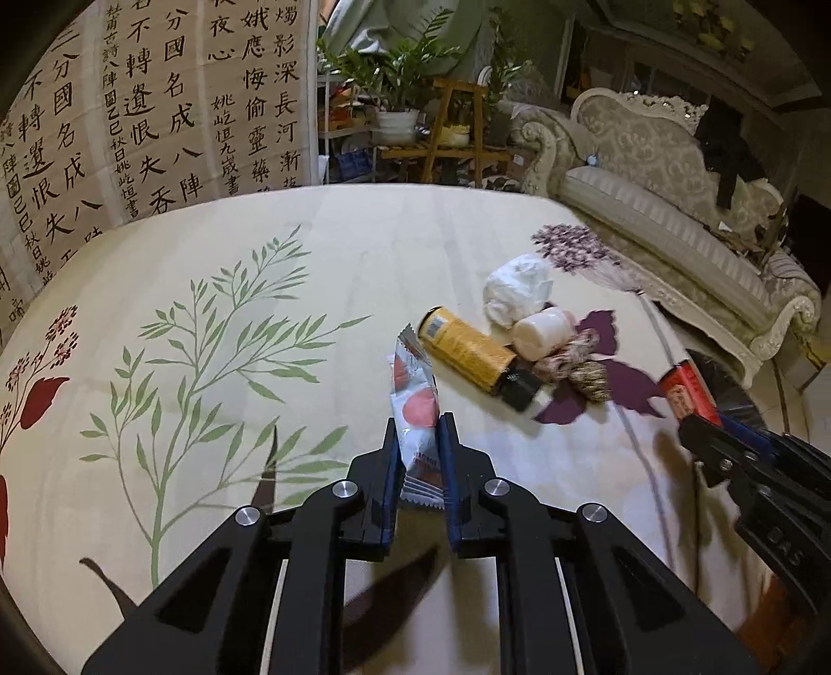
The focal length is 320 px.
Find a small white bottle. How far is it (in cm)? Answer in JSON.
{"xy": [543, 333], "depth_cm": 16.6}
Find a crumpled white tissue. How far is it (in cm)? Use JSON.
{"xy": [517, 288], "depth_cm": 18.0}
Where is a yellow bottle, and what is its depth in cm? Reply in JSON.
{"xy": [468, 351], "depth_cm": 16.1}
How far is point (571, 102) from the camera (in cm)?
298.5
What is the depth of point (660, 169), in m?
1.25
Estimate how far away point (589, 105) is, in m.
1.39
